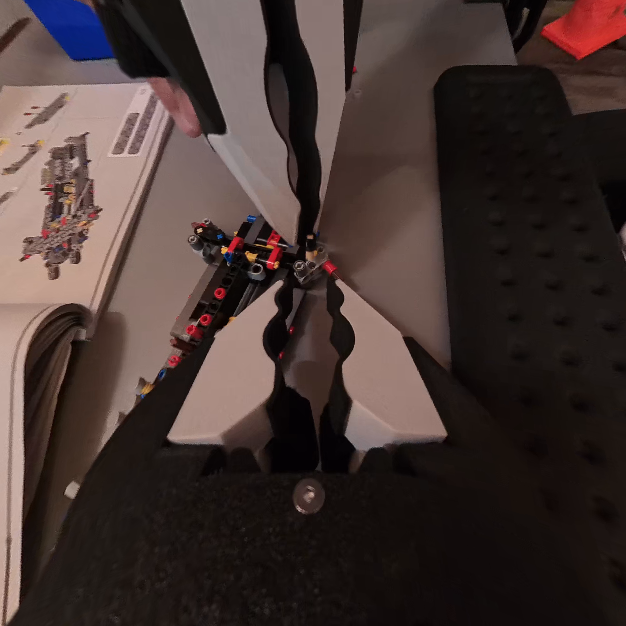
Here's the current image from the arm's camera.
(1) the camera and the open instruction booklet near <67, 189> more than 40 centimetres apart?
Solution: no
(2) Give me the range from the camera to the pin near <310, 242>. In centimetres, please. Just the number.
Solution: 14.2
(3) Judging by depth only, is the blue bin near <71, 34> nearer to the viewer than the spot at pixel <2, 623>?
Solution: no
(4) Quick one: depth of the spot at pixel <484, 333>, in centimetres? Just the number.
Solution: 14.3
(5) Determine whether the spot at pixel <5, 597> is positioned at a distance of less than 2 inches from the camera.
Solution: no
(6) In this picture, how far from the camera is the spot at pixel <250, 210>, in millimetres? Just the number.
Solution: 207
